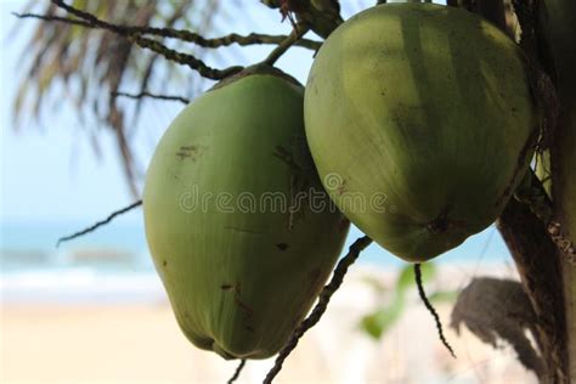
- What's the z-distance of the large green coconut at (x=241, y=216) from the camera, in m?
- 1.076 meters
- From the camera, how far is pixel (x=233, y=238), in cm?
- 108.1 centimeters
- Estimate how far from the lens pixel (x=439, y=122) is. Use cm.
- 96.2 centimeters
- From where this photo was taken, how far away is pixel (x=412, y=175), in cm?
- 96.8 centimeters
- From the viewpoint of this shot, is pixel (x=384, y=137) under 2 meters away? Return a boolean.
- true
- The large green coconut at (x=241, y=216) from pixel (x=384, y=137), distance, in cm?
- 16.0 centimeters
